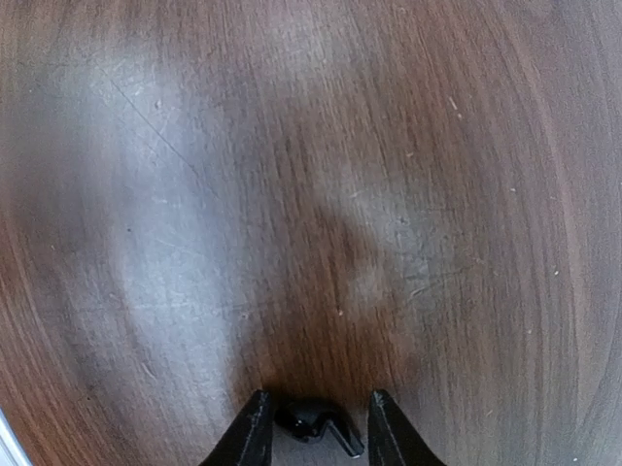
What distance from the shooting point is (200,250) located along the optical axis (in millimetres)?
89

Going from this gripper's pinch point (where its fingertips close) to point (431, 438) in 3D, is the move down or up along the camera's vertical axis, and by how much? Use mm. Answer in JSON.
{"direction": "down", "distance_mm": 21}

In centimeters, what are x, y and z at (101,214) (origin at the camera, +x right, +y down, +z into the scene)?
(-6.5, -0.5, 8.6)

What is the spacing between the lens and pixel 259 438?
0.241 feet

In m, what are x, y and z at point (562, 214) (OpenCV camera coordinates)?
(0.087, -0.006, 0.094)

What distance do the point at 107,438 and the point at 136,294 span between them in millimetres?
67

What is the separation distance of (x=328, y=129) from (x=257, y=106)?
0.069ft

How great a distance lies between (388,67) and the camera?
0.284 feet

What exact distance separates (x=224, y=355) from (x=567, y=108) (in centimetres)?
14.5

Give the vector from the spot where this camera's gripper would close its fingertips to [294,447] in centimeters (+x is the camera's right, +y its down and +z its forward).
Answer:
(-0.9, 1.9, 0.3)

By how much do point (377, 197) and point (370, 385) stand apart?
5.8 centimetres

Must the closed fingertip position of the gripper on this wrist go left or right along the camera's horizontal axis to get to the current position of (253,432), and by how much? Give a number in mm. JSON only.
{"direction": "left", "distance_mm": 17}

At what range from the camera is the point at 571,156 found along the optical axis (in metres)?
0.092

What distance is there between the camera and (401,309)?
9.3cm

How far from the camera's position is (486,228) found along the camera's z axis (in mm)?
92

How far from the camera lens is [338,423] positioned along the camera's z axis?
0.308ft

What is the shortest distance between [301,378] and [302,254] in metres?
0.038

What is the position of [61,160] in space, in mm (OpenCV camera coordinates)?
(-83, -23, 83)

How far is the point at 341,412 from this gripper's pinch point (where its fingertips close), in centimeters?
0.8

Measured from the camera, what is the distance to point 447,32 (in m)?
0.086

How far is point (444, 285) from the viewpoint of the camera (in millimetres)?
93

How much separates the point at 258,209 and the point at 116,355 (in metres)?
0.069
